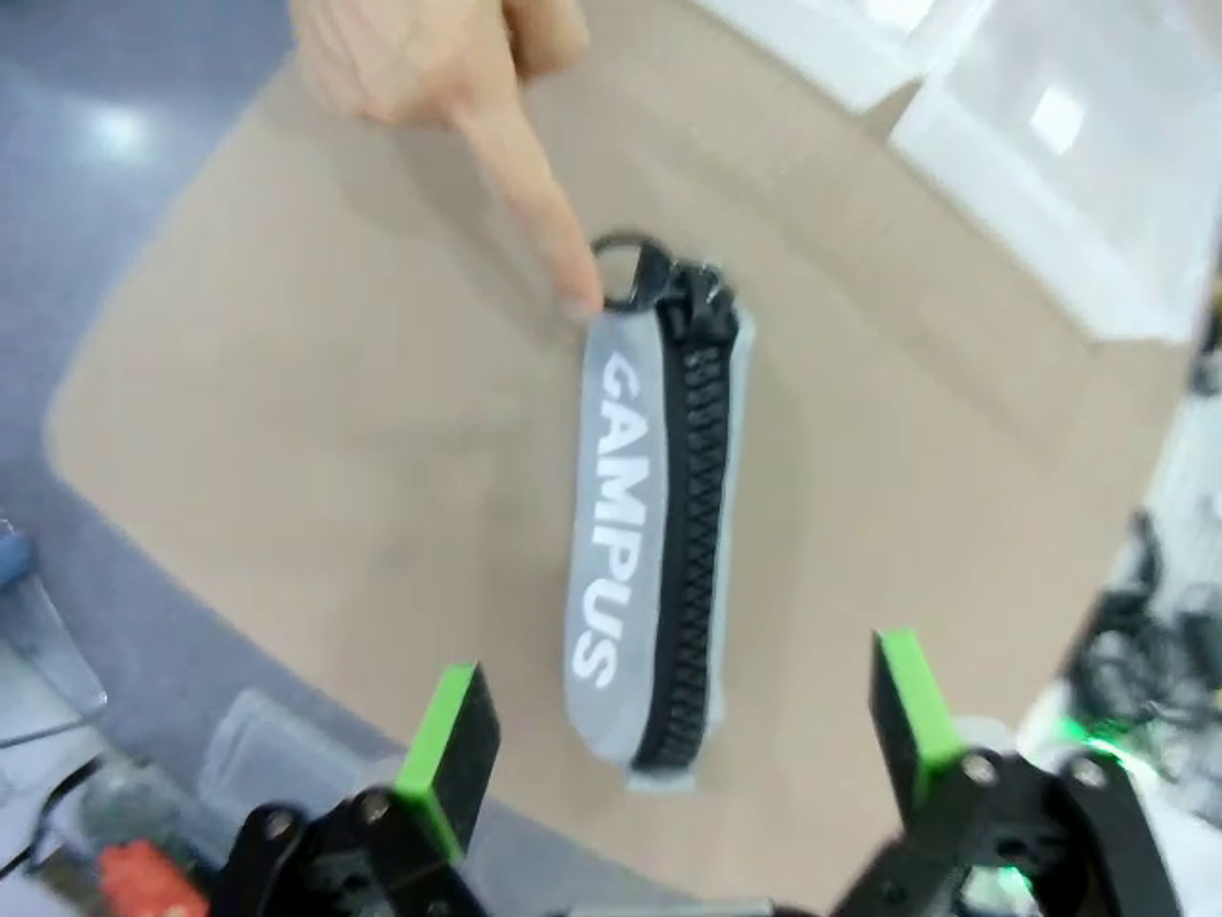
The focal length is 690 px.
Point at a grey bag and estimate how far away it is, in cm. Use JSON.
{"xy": [669, 348], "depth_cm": 25.4}
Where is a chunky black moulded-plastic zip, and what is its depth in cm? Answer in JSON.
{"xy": [690, 297], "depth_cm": 25.9}
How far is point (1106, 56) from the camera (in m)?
0.38
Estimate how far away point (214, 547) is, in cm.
31.5
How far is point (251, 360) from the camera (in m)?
0.32
